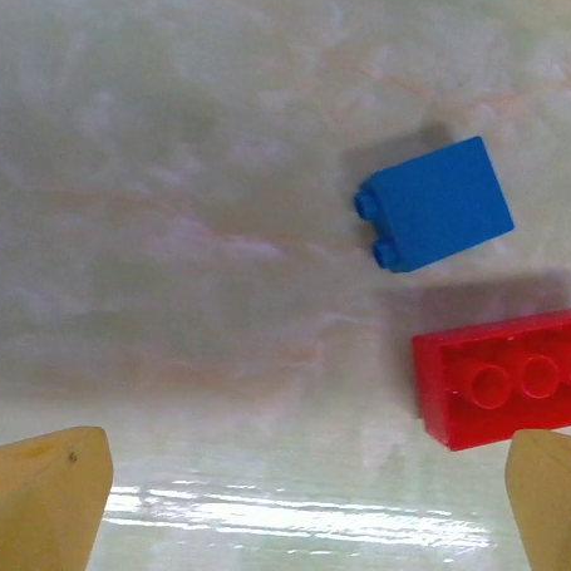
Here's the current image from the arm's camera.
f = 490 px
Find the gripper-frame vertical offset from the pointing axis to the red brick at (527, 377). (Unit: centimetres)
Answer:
You'd move 2.7 cm down.
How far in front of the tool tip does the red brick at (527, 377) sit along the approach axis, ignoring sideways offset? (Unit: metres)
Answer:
Roughly 0.045 m ahead of the tips.
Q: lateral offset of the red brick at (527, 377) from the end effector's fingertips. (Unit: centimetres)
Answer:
6.5 cm right or so.
